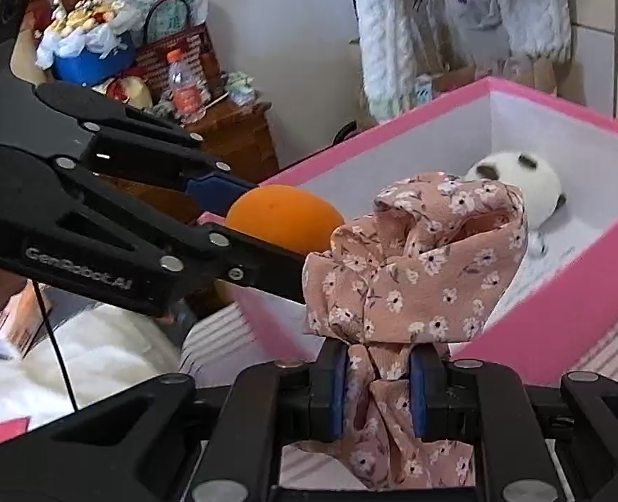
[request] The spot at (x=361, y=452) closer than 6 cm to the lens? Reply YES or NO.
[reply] NO
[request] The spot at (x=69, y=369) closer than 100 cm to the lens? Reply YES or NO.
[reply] YES
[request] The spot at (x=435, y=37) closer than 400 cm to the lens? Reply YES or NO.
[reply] YES
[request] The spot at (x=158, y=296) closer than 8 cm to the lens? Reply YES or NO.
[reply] NO
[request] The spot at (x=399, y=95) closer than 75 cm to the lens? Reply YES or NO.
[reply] NO
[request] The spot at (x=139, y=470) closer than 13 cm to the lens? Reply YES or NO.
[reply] YES
